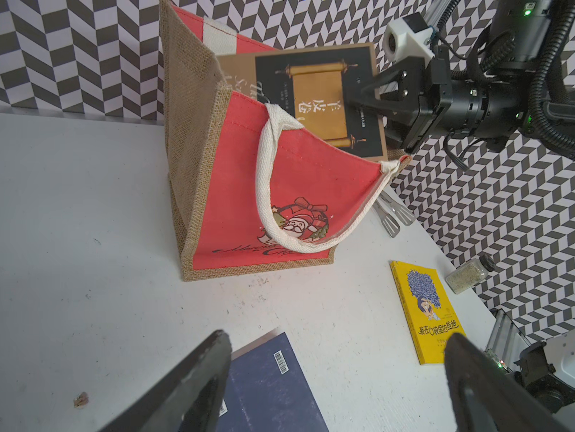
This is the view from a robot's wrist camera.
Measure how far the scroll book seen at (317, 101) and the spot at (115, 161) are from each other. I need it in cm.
35.0 cm
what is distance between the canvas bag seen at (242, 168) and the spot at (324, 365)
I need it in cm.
28.7 cm
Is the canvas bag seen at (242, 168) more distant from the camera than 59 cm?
No
